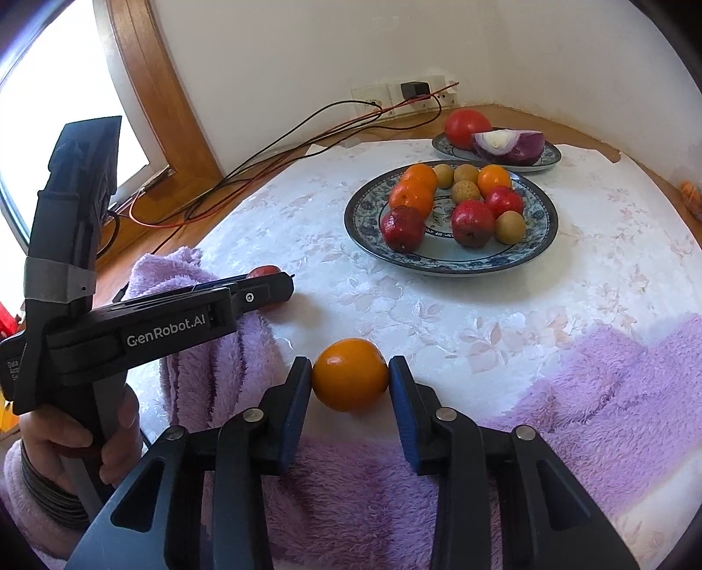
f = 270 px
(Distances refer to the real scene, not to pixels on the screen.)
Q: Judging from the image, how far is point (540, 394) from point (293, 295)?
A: Approx. 16.6 cm.
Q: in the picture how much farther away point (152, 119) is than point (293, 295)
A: Approx. 15.8 cm.
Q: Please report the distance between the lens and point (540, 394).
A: Approx. 8.7 cm.
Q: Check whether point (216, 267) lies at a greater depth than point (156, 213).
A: No.
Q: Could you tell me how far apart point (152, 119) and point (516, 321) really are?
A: Approx. 66.9 cm.
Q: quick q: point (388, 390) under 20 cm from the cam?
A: Yes.
